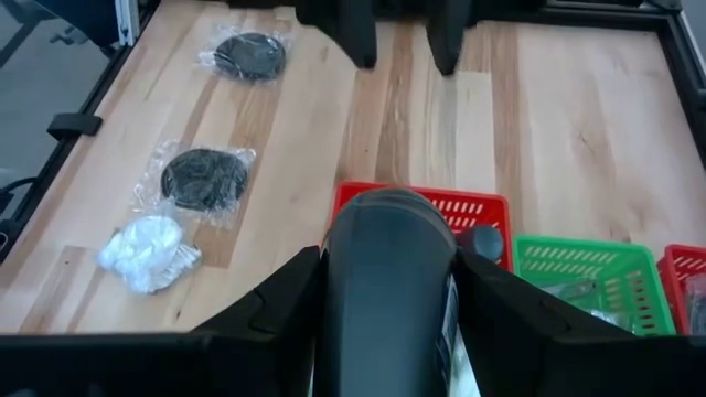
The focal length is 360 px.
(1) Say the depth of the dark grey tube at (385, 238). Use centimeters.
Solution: 9.1
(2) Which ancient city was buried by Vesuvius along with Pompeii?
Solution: Herculaneum
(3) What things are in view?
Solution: In view are a wooden tabletop, red and green baskets, two dark round items in clear wrap, a crumpled whitish plastic bundle, a dark rounded object and black gripper parts.
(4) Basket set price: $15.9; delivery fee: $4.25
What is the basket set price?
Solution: The basket set price is $15.9.
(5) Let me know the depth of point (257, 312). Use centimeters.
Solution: 6.6
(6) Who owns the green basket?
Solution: The photo can't tell who owns the green basket.
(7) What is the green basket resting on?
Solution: The green basket is on a wooden tabletop.
